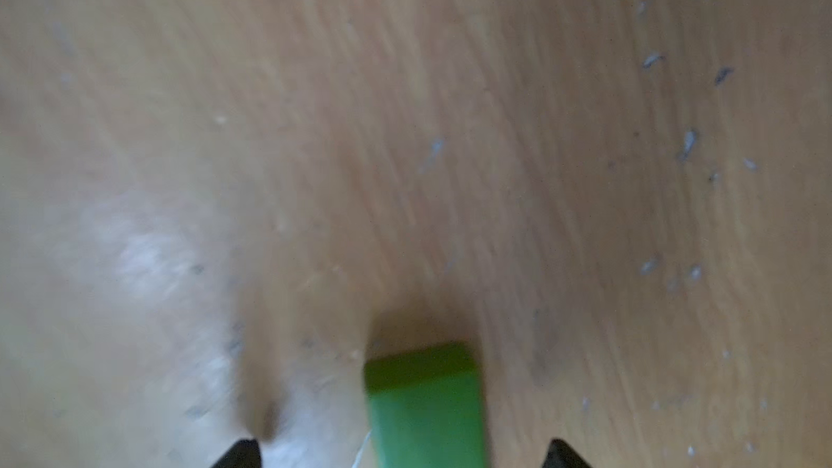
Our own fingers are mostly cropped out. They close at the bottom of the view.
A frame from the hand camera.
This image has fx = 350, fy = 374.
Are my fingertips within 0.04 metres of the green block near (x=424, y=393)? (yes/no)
yes
